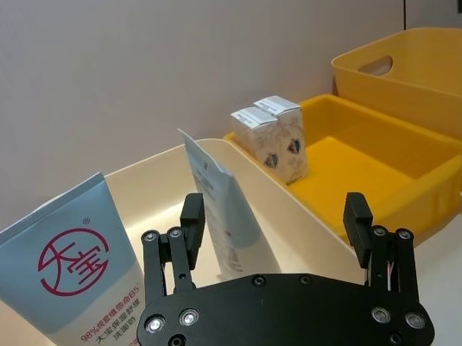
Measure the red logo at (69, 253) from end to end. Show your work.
Physical span ≈ 3.8 cm
Opposite edges: (59, 233), (87, 288)
Apparent span = sqrt((87 - 59)^2 + (288 - 233)^2) = 62 px
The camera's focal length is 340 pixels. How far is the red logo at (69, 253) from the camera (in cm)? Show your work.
Depth = focal length * physical span / apparent span = 340 * 3.8 / 62 = 20.8 cm
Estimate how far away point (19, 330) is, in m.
0.277
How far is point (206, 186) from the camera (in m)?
0.224
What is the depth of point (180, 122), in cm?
43.3
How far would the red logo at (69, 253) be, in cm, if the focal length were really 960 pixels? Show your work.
Depth = focal length * physical span / apparent span = 960 * 3.8 / 62 = 58.8 cm
